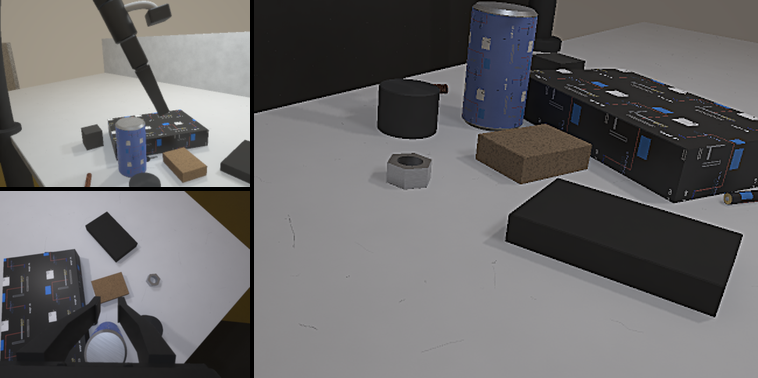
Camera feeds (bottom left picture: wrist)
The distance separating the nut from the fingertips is 20.3 centimeters.
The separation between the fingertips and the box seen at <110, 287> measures 12.9 centimeters.
